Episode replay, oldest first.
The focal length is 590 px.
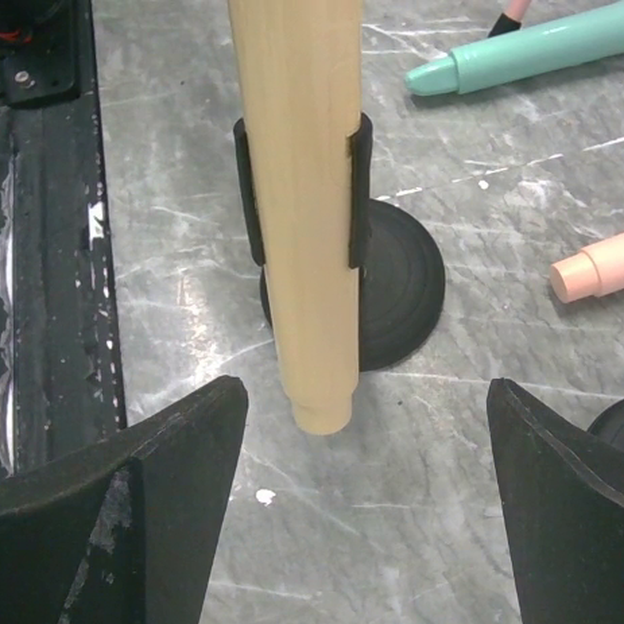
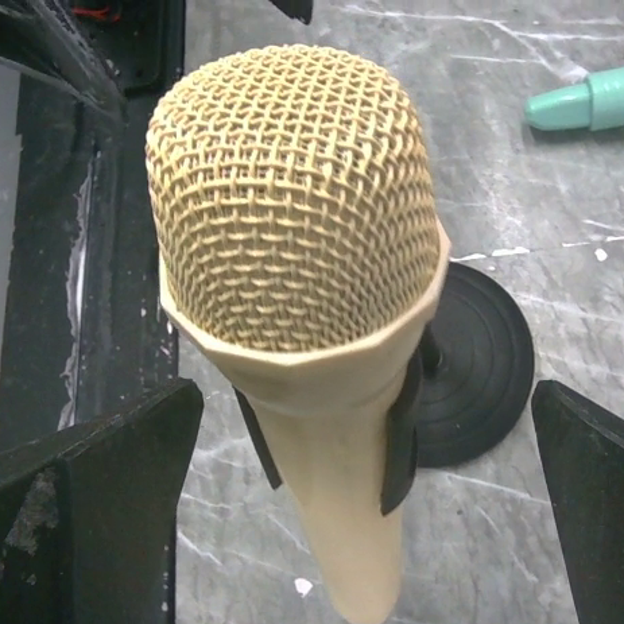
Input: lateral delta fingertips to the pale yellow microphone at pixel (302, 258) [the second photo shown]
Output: 0.5 cm left, roughly.
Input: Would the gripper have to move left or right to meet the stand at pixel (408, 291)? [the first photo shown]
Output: Right, that's it.
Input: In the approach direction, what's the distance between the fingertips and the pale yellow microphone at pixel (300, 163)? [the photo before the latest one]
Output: 6.0 cm or so.
